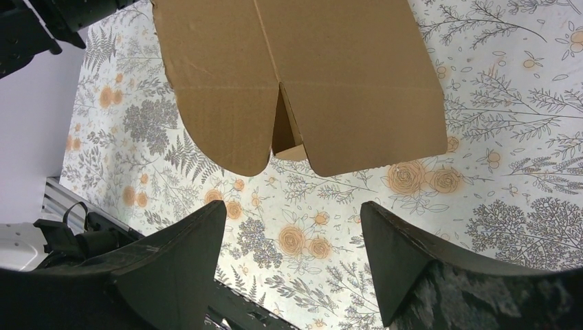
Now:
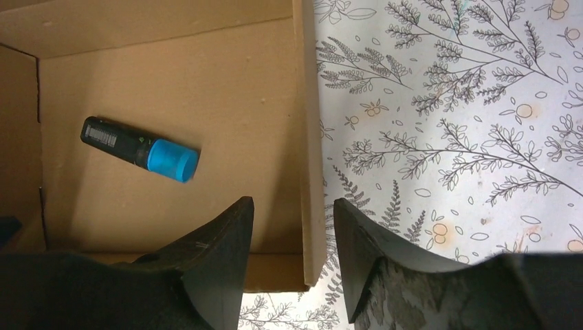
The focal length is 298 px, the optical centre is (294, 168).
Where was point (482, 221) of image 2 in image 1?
[468, 60]
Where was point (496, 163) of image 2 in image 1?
[475, 23]
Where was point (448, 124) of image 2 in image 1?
[444, 6]
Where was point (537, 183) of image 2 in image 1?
[503, 30]
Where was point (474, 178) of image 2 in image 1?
[461, 35]
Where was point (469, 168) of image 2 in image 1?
[459, 30]
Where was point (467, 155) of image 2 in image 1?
[457, 23]
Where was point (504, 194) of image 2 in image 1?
[481, 41]
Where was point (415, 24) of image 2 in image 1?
out of view
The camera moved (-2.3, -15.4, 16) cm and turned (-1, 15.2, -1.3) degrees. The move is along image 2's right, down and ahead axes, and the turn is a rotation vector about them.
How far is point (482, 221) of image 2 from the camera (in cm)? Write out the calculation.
Match in image 1: (468, 60)
Lens distortion: small
Corrected for the turn = (468, 60) rotated by (1, -15.2, 1.3) degrees = (377, 69)
Shift in y = 69 − 221 = -152 px
Pixels from centre = 69 − 168 = -99 px
Depth = (focal length × move down − pixels from centre × move ahead) / shift = (298 × (-15.4) − (-99) × 16) / (-152) = (-4589.2 − (-1584)) / (-152) = -3005.2 / (-152) = 19.8 cm
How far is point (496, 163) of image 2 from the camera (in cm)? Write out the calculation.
Match in image 1: (475, 23)
Lens distortion: small
Corrected for the turn = (475, 23) rotated by (1, -15.2, 1.3) degrees = (384, 36)
Shift in y = 36 − 163 = -127 px
Pixels from centre = 36 − 168 = -132 px
Depth = (focal length × move down − pixels from centre × move ahead) / shift = (298 × (-15.4) − (-132) × 16) / (-127) = (-4589.2 − (-2112)) / (-127) = -2477.2 / (-127) = 19.5 cm
